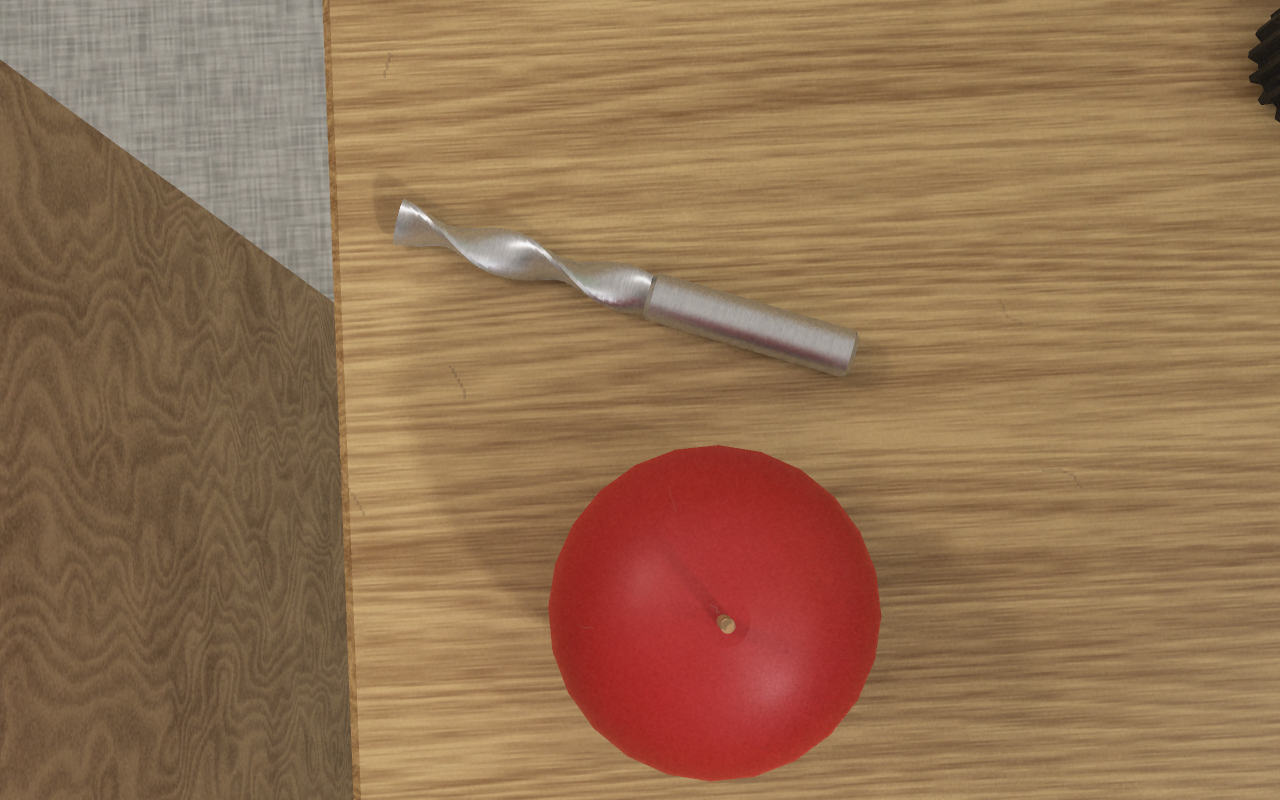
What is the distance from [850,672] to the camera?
25.3 centimetres

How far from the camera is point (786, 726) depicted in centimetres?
24.9

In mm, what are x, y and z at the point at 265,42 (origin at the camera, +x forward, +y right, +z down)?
(1267, -337, -321)

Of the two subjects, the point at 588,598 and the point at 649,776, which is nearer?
the point at 588,598

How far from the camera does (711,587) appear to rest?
0.24 m

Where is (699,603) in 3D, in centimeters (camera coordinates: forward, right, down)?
(24.4, 1.0, 3.5)

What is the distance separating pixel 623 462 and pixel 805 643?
0.239 ft

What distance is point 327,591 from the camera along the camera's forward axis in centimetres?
111.0

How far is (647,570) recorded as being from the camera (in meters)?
0.25

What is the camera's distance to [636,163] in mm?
310

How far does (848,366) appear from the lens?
0.975ft

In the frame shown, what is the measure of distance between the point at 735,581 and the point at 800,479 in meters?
0.03

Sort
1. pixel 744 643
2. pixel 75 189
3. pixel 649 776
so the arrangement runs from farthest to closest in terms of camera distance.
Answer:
pixel 75 189 > pixel 649 776 > pixel 744 643

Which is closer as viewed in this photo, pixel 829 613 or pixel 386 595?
pixel 829 613

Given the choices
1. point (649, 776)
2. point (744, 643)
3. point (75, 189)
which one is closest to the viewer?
point (744, 643)

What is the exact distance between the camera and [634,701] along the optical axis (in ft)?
0.81

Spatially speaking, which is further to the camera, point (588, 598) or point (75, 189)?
point (75, 189)

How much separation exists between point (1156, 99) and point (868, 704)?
14.7 cm

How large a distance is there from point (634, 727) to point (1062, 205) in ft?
0.49

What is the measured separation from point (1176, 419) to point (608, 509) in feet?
0.43

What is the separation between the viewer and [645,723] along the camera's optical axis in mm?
250

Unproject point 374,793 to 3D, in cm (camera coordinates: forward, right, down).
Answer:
(29.8, -5.6, 8.3)

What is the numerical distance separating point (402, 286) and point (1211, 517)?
18.2 centimetres
